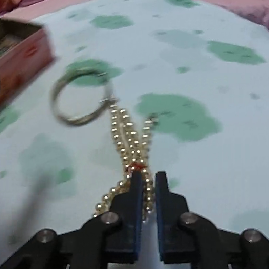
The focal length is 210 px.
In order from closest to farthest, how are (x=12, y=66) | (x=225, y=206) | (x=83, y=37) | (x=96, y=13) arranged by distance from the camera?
(x=225, y=206), (x=12, y=66), (x=83, y=37), (x=96, y=13)

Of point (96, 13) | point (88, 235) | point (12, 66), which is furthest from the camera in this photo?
point (96, 13)

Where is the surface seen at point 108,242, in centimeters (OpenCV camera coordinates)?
(-1.0, 4.1, 7.1)

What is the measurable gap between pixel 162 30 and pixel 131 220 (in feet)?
0.80

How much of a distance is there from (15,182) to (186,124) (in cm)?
14.4

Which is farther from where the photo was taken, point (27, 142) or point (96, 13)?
point (96, 13)

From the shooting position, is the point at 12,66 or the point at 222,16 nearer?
the point at 12,66

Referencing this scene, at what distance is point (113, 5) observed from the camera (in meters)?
0.31

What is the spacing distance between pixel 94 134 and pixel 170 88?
8.0 cm

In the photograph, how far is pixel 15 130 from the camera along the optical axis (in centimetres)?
17.4

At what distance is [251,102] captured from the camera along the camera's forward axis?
0.16 m

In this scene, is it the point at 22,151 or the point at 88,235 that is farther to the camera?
the point at 22,151

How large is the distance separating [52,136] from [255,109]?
17.7 centimetres

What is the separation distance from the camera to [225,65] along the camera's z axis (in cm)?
19.6

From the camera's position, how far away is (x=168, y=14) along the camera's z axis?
274 millimetres

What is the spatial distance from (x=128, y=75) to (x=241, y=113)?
0.374ft

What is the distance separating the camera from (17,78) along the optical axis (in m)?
0.20

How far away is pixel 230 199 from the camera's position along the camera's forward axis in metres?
0.12

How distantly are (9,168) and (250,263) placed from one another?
0.569 feet

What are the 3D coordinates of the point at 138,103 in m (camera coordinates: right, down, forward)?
(0.003, -0.026, 0.178)

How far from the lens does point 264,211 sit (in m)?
0.11

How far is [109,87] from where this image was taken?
19.5 cm

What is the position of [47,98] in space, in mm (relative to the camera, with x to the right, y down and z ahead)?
(-88, -35, 195)
